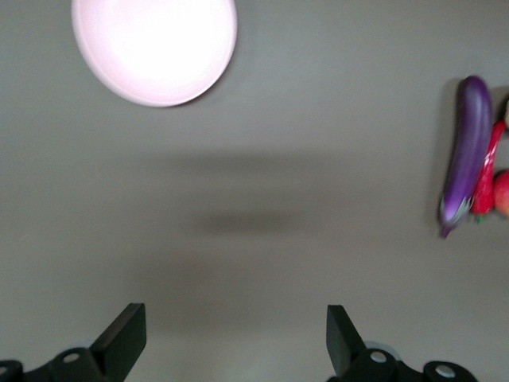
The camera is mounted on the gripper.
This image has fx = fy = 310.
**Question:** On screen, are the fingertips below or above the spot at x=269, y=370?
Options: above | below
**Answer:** above

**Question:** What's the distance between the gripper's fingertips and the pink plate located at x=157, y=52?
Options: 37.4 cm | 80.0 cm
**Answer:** 37.4 cm

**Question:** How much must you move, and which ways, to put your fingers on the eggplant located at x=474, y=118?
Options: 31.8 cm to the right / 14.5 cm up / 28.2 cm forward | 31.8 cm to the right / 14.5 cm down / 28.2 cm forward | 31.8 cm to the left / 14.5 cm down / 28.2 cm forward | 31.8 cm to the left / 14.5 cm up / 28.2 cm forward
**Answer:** 31.8 cm to the right / 14.5 cm up / 28.2 cm forward

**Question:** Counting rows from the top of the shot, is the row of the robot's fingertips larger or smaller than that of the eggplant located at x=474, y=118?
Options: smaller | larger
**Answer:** larger

